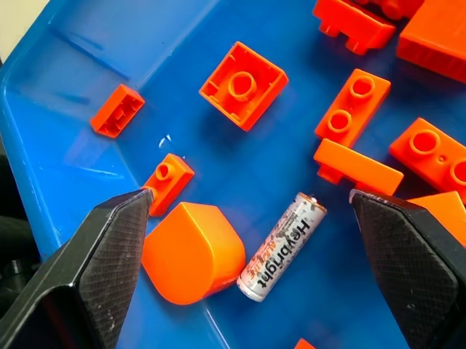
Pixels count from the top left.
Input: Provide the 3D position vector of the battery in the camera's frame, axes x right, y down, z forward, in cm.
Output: [3.1, 1.7, 12.1]
